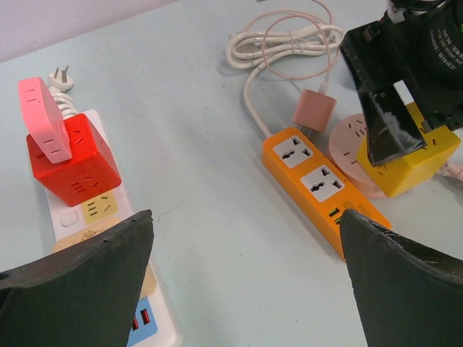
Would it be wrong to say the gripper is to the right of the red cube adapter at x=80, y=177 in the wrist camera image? No
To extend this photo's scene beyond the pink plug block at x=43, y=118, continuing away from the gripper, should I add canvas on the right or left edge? Left
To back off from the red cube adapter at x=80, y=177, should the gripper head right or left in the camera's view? Right
